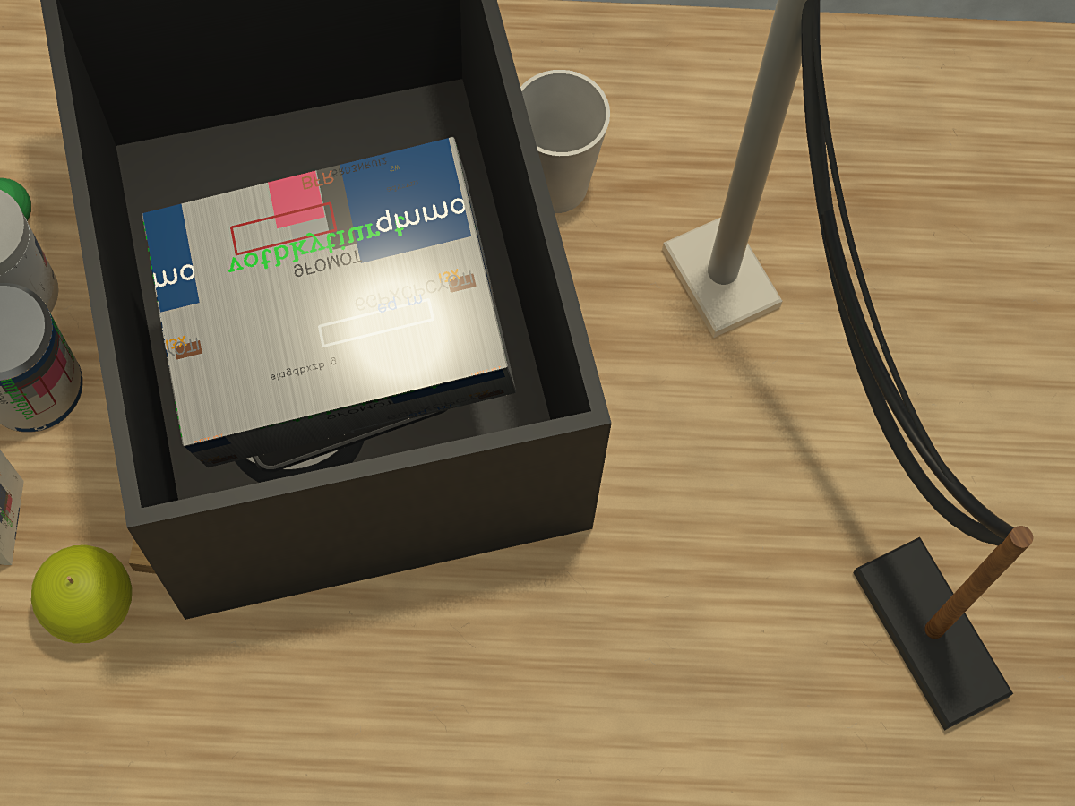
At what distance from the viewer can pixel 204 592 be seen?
1.231m

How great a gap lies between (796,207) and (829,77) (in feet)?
0.404

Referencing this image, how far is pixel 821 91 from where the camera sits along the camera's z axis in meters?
1.059

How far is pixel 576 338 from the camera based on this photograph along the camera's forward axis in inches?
44.37

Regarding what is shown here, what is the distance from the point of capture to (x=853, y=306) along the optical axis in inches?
45.47

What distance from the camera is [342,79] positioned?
140.2 cm

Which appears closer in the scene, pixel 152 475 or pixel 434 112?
pixel 152 475

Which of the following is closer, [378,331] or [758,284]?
[378,331]

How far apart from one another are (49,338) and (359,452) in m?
0.237

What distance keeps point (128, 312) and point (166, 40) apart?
0.684ft

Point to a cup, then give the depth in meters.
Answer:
(566, 127), 1.382 meters

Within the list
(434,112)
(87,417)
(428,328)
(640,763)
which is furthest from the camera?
(434,112)

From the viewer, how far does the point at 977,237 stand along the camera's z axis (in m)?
1.406

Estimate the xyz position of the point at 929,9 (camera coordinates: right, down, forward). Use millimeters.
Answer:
(428, -430, 1962)

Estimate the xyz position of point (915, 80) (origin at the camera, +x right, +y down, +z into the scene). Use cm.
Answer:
(30.7, -26.2, 145.7)

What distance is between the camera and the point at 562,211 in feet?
4.604

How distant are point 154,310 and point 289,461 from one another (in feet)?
0.665

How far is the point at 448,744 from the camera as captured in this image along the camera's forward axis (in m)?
1.252
